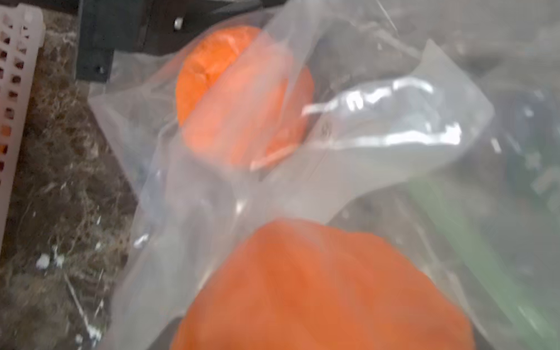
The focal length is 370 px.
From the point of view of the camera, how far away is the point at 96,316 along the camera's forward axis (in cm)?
24.3

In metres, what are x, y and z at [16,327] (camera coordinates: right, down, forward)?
(-0.159, 0.084, 0.261)

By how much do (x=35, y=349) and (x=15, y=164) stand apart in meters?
0.107

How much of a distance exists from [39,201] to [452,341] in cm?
26.6

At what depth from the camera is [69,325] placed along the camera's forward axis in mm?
248

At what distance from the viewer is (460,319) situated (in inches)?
3.60

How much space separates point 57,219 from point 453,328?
24.8cm

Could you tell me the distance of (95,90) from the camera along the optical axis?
0.262m

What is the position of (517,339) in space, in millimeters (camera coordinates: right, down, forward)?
(104, 66, 163)

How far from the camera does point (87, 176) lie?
25.6 cm

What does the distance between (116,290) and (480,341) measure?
0.644 ft

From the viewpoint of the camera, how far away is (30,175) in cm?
27.2

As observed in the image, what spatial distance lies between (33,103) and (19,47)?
3.7 cm

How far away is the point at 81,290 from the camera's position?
24.8 centimetres

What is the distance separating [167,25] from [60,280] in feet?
0.544

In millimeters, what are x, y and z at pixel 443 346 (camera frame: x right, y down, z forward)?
(36, 34, 84)

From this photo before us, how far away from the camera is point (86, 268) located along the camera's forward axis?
248 mm

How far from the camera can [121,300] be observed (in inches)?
9.12
